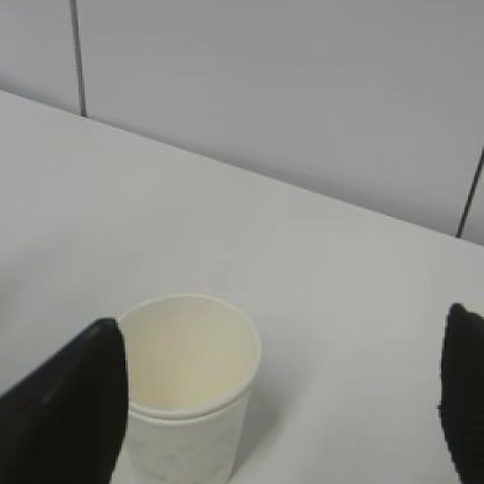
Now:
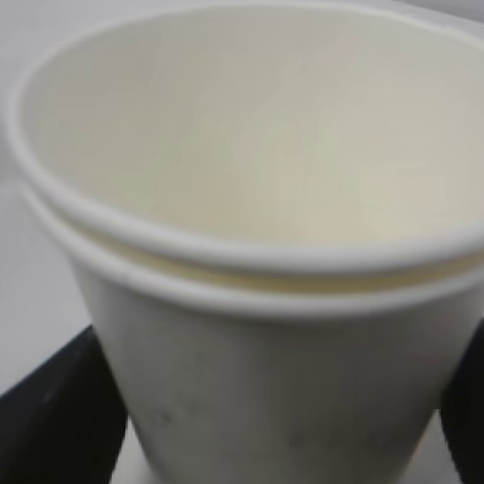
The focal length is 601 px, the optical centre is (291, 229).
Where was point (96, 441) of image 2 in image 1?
on the gripper
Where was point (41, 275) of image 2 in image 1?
hidden
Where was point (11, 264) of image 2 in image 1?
hidden
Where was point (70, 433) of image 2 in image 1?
on the gripper
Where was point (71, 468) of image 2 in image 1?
on the gripper
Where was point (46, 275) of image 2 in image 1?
hidden
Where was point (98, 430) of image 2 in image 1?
on the gripper
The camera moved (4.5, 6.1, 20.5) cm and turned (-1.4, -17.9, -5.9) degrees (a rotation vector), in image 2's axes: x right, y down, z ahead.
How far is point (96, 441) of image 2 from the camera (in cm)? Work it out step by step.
Same point in image 1: it moves with the camera, so can't triangulate
Estimated depth ~ 10.1 cm
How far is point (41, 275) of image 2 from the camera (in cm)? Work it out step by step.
Same point in image 1: hidden, so can't triangulate
Estimated depth ~ 18.6 cm
